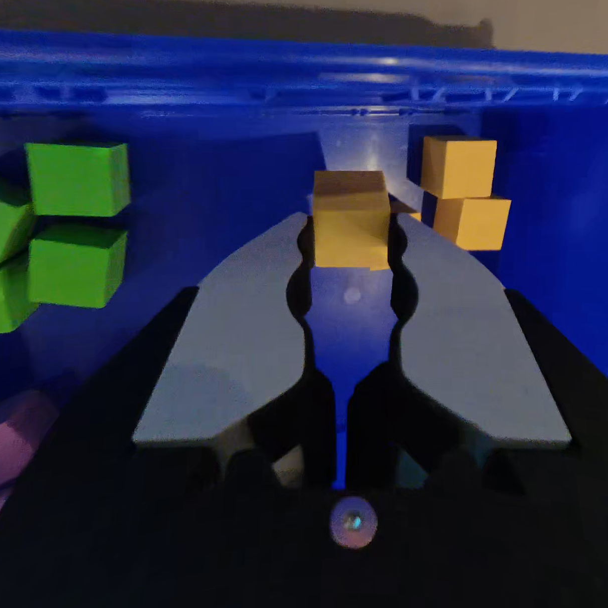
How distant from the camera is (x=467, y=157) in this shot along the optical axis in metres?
0.160

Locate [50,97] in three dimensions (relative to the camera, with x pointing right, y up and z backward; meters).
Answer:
(-0.061, 0.052, -0.102)

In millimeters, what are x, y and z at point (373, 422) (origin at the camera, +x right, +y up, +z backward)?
(40, -61, -224)

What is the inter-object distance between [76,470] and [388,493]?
45 mm

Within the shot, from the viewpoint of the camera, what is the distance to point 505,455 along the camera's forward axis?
0.204ft

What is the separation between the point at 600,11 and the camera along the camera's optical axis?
0.527ft

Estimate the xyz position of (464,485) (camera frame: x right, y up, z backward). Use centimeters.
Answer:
(2.3, -2.5, -5.9)

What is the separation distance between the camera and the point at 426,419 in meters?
0.071

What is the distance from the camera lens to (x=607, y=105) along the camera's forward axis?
0.435 feet

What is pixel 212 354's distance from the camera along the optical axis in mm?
82

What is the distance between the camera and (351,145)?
17.7 cm

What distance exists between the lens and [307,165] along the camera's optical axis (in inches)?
7.05

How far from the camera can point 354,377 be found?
237mm
